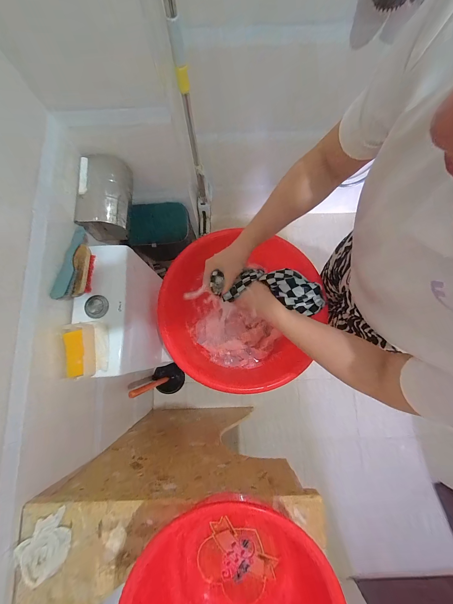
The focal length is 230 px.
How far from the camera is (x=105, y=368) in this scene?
57.5 cm

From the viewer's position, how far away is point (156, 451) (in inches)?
29.01

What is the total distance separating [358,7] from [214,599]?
1394 millimetres

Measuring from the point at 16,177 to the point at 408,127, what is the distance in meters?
0.72

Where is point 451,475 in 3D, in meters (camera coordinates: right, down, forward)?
(1.137, 0.875, 1.184)

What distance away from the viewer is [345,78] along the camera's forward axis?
0.76 meters

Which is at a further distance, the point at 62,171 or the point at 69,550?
the point at 62,171

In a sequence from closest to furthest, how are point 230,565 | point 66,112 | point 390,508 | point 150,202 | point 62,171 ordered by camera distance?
point 230,565, point 66,112, point 62,171, point 150,202, point 390,508

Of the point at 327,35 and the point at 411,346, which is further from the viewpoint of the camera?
the point at 327,35

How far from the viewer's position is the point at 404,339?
0.31m

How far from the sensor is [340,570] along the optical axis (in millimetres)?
1110

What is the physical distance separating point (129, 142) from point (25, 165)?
295 mm

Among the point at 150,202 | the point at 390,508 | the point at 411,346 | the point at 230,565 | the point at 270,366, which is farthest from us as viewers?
the point at 390,508

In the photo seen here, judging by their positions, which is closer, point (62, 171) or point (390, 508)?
point (62, 171)

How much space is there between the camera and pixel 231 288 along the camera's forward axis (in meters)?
0.46

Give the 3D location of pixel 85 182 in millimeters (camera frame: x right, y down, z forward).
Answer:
(-402, -340, 667)

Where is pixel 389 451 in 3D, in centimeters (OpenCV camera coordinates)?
(87.3, 80.1, 125.5)

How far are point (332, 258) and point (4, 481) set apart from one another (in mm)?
982

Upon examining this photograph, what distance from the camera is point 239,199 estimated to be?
52.73 inches

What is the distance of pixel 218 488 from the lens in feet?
1.72

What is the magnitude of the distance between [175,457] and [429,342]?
2.317ft

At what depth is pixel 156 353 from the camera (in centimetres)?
86.6

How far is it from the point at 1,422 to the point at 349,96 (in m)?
1.39
